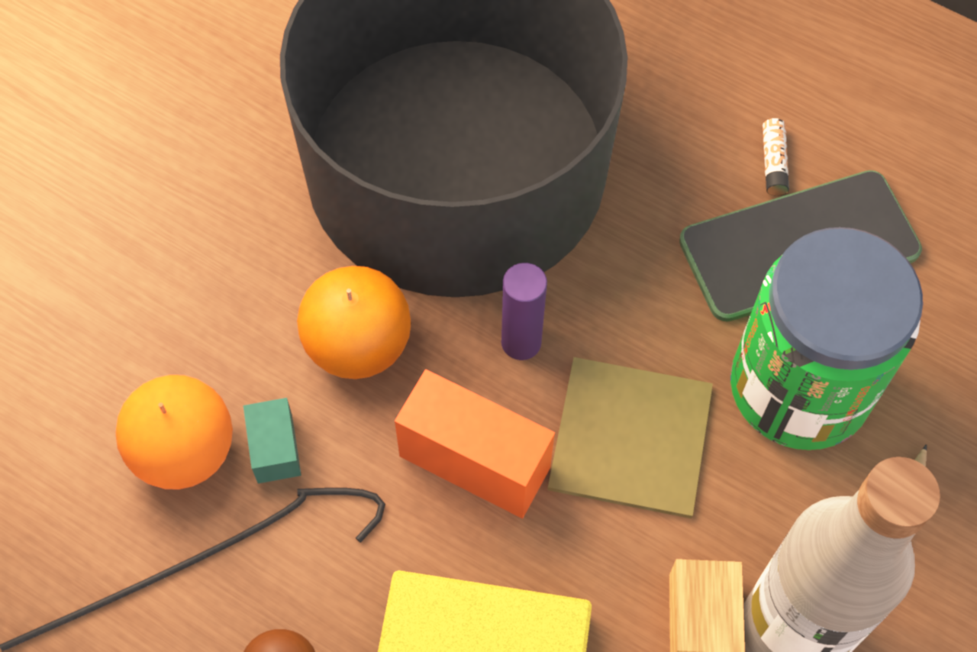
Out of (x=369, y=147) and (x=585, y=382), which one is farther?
(x=369, y=147)

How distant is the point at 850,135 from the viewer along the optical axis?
94.7 cm

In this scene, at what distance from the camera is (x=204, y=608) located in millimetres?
808

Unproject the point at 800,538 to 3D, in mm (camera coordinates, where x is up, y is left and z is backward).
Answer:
(-99, -145, -673)

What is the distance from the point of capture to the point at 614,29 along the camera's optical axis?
2.782 ft

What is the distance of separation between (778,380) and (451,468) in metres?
0.19

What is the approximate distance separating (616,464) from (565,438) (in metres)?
0.03

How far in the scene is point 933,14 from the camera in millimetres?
990

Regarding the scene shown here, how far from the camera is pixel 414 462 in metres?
0.84

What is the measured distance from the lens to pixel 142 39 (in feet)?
3.20

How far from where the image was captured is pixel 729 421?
2.818 feet

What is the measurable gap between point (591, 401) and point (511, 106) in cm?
21.5

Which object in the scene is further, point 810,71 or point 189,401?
point 810,71

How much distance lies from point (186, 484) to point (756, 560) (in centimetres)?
32.4

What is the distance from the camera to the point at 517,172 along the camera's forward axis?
3.045 feet

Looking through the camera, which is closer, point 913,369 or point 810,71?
point 913,369

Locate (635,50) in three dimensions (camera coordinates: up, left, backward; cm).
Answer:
(18.5, -9.9, -97.5)
